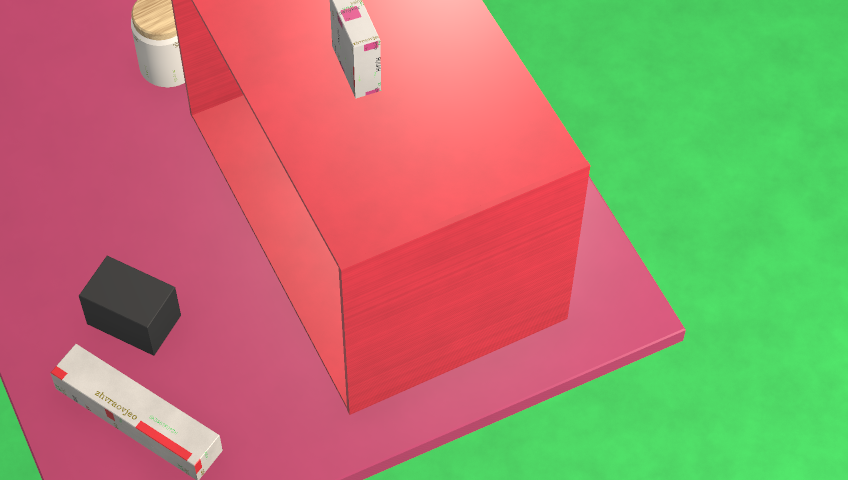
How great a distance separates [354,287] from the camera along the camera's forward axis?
1891 mm

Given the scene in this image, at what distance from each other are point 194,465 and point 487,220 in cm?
43.3

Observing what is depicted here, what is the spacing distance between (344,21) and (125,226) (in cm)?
49.3

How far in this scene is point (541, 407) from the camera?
2.82 meters

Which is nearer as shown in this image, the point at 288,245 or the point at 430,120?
the point at 430,120

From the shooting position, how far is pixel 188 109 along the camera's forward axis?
2344 mm

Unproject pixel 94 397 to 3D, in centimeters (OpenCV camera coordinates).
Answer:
(-36.6, 17.5, 208.8)

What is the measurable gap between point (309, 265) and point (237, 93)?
0.860 feet

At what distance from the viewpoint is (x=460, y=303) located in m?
2.03

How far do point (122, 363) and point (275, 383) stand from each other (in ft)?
0.58

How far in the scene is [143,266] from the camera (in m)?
2.22

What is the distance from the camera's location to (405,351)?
206.2 centimetres

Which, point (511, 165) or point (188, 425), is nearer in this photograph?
point (511, 165)

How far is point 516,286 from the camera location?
81.15 inches

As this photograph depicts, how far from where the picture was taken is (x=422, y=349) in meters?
2.08

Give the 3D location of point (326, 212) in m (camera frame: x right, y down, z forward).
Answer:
(-0.098, -0.028, 1.886)

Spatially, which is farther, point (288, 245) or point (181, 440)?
point (288, 245)

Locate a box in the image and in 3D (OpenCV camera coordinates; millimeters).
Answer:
(130, 305), at (-331, 74, 2119)
